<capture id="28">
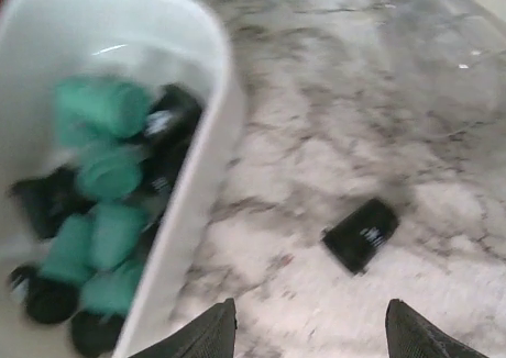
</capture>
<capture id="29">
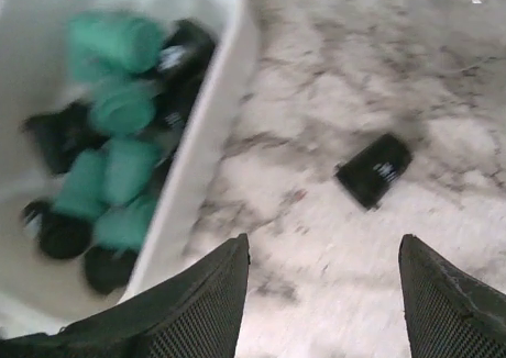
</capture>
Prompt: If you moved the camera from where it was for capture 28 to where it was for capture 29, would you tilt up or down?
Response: down

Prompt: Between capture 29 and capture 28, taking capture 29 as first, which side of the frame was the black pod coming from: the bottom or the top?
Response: the top

